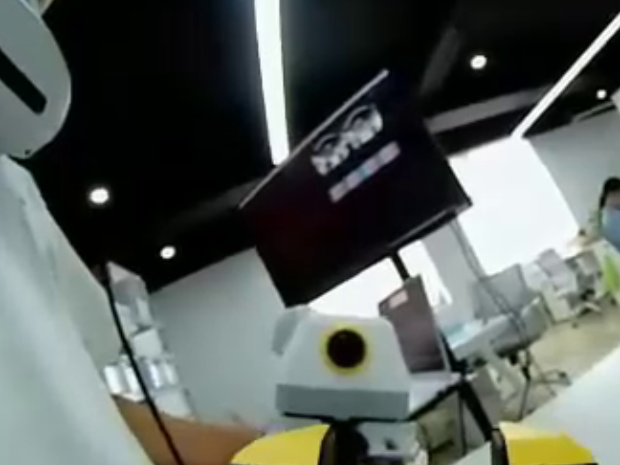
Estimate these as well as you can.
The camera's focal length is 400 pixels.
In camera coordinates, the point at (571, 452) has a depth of 7 centimeters.
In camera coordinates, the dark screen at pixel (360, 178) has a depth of 91 centimeters.
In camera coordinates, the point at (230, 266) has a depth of 479 centimeters.
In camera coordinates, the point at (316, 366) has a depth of 22 centimeters.
